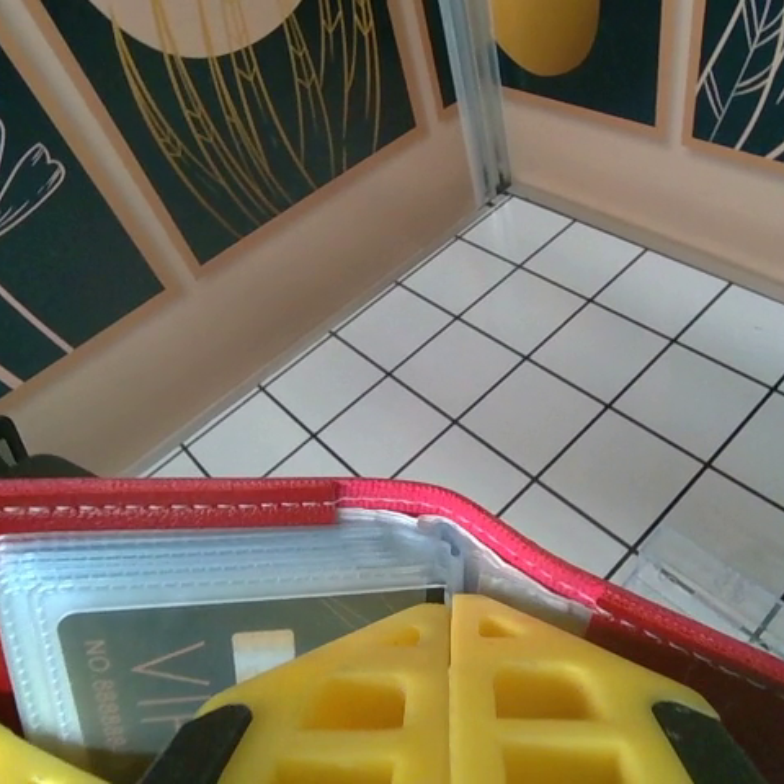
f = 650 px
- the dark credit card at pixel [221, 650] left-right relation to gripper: left
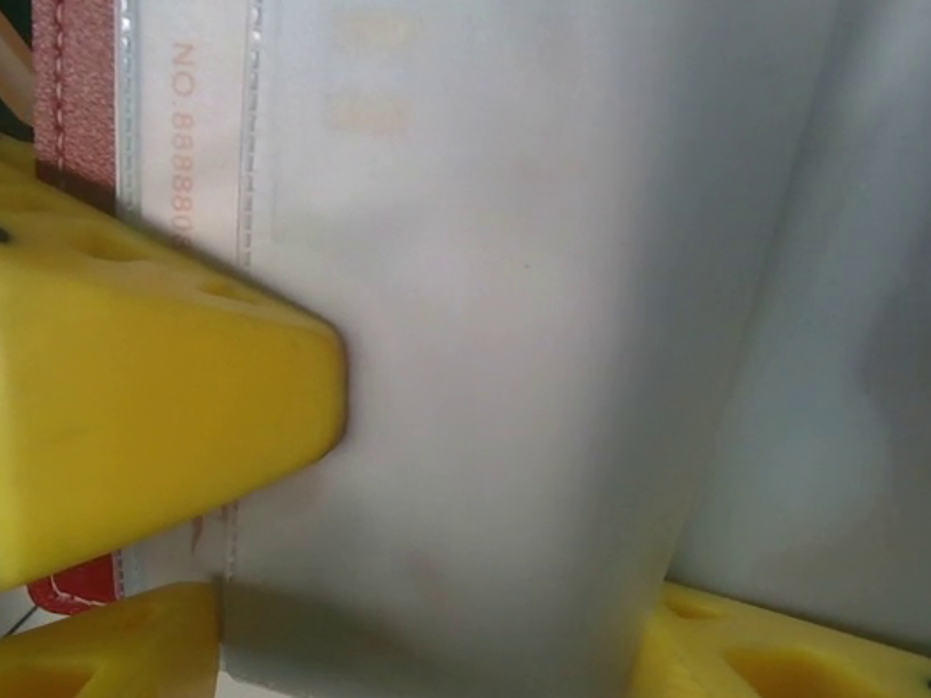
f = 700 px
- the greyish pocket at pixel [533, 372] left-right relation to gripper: right
